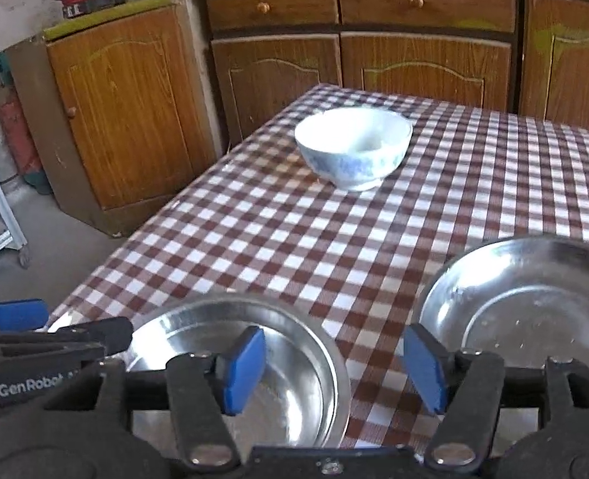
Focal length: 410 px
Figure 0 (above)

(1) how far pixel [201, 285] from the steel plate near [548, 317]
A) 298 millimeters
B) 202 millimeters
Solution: A)
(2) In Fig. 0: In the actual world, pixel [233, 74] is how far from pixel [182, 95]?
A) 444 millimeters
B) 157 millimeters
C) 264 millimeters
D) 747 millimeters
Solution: B)
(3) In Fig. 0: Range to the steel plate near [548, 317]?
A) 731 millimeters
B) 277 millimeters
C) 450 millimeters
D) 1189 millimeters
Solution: B)
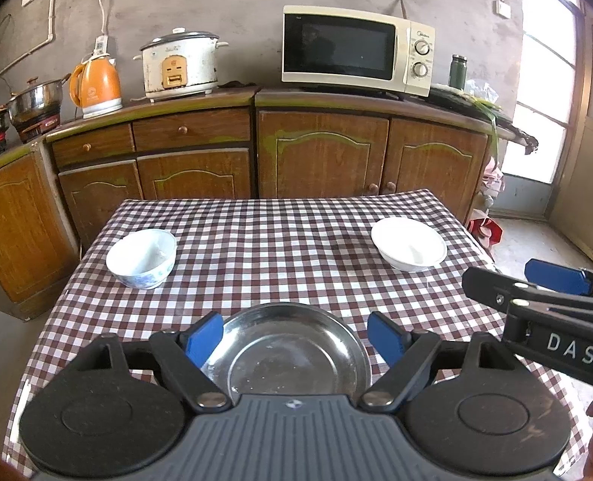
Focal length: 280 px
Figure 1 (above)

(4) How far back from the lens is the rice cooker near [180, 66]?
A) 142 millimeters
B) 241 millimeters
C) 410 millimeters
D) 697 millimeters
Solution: D)
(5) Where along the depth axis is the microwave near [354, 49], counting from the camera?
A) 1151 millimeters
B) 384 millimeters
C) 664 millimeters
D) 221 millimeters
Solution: C)
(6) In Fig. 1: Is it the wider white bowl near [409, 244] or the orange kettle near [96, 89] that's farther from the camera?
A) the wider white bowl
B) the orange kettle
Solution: B)
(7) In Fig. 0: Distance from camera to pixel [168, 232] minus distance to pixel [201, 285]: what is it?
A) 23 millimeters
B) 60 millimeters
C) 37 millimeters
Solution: B)
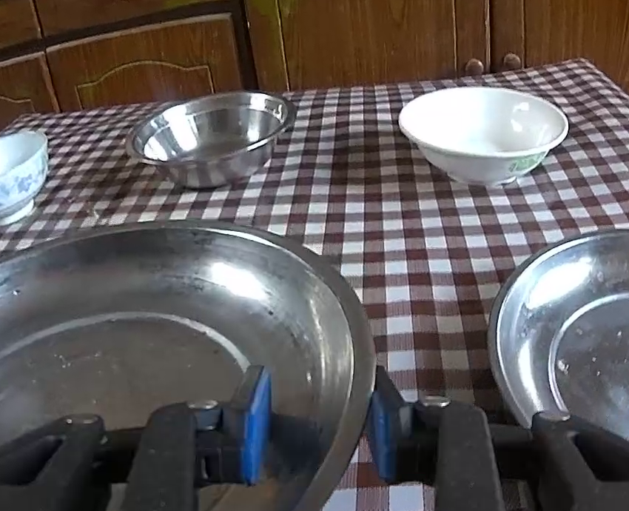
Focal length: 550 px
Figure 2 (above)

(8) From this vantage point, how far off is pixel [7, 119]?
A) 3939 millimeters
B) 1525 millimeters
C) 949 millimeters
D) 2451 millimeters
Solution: C)
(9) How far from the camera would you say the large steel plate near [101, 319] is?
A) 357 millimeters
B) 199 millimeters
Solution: B)
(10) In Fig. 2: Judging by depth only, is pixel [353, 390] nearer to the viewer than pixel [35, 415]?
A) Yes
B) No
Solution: A)
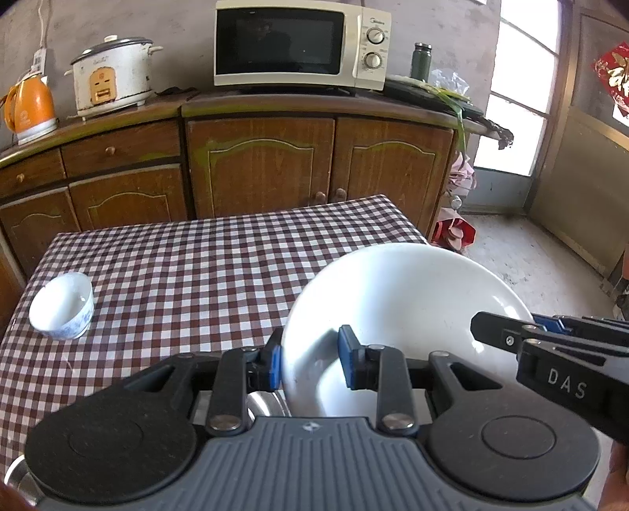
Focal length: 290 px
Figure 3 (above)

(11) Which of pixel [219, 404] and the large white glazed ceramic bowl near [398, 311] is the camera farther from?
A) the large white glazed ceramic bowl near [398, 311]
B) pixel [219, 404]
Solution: A)
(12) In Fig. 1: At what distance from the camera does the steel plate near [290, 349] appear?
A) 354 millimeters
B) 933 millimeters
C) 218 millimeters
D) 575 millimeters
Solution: A)
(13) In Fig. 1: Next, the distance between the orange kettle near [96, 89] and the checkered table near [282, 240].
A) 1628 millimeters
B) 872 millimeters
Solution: B)
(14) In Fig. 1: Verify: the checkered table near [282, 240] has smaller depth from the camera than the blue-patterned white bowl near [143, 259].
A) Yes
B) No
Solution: B)
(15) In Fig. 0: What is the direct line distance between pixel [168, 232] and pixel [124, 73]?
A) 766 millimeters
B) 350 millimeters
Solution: A)
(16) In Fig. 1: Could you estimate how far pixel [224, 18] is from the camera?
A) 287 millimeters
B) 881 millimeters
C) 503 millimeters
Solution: B)
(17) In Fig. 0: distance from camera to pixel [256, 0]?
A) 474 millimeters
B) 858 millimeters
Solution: B)
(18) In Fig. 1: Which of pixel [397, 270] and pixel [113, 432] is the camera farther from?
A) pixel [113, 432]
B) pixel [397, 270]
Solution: B)
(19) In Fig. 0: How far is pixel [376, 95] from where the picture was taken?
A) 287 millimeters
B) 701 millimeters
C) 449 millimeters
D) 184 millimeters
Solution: B)
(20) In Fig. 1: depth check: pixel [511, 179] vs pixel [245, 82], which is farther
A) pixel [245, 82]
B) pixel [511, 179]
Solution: B)
